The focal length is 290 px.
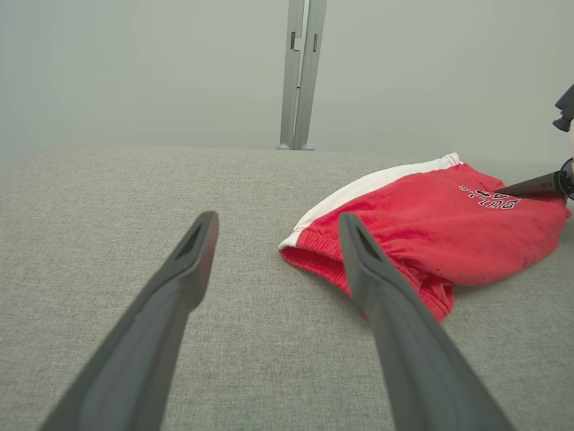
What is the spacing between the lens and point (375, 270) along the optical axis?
8.6 cm

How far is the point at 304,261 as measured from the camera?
0.240 metres

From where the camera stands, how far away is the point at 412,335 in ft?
0.229

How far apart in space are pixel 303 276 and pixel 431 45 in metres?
0.695

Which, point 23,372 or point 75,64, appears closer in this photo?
point 23,372

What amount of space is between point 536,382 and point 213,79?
0.716m

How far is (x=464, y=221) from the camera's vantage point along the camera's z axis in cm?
24.4

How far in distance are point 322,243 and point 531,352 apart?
0.535 ft

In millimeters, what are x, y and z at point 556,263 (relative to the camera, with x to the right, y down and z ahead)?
(253, 45, 280)

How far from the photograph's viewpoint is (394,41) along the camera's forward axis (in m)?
0.656

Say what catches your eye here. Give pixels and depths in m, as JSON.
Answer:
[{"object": "garment", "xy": [437, 239], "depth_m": 0.237}, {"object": "metal post", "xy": [300, 71], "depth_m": 0.672}]

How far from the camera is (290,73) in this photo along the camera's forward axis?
67.3cm

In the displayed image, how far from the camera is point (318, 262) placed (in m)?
0.233

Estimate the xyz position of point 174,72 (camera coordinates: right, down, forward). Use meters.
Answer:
(-0.259, -0.330, 0.639)

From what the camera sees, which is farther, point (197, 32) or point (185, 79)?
point (185, 79)

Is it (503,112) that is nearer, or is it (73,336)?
(73,336)

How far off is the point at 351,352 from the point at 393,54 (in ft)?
2.282

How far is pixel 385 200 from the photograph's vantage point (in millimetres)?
305
